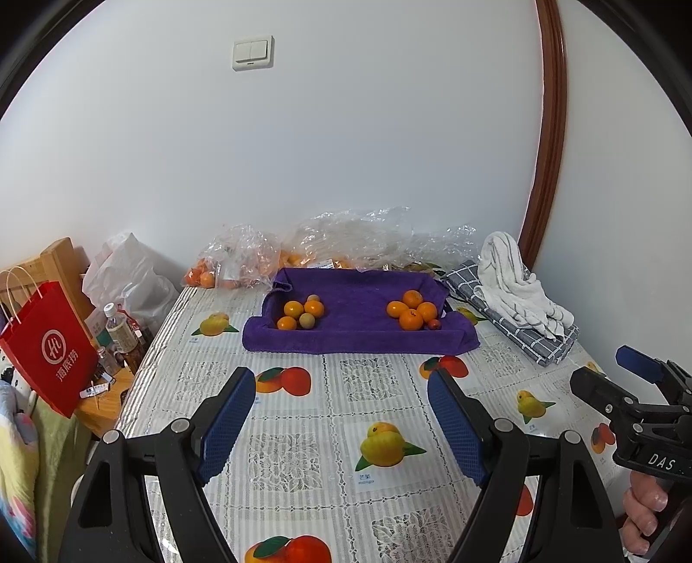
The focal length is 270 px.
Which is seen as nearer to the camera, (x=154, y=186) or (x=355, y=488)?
(x=355, y=488)

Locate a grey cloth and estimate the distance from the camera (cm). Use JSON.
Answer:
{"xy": [549, 347], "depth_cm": 39.0}

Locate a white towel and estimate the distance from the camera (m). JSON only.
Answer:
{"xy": [515, 282], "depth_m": 0.469}

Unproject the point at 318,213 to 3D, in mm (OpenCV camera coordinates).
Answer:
(-57, -207, 609)

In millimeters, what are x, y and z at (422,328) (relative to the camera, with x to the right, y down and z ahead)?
(143, 49, 460)

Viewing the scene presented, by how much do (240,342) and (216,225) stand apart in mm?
345

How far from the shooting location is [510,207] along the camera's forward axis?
641 millimetres

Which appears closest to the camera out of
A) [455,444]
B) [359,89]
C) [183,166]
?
[455,444]

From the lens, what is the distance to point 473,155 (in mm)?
549

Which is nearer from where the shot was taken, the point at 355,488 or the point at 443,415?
the point at 443,415

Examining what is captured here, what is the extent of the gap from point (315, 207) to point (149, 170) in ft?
1.474

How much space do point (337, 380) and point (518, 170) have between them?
73.7cm

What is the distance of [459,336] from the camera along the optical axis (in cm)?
40.9

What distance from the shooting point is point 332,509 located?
0.210 metres

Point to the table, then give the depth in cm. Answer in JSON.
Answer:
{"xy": [303, 433], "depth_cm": 28.8}

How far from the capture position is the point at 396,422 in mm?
308

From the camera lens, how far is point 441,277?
1.989ft

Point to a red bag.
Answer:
[48, 351]

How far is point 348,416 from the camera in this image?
1.031 ft

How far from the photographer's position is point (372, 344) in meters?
0.403

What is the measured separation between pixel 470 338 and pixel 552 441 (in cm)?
39.4

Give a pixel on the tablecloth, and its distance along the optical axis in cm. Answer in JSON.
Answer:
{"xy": [329, 416], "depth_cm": 31.1}

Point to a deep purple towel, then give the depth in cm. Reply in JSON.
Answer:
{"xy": [355, 303], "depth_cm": 51.8}
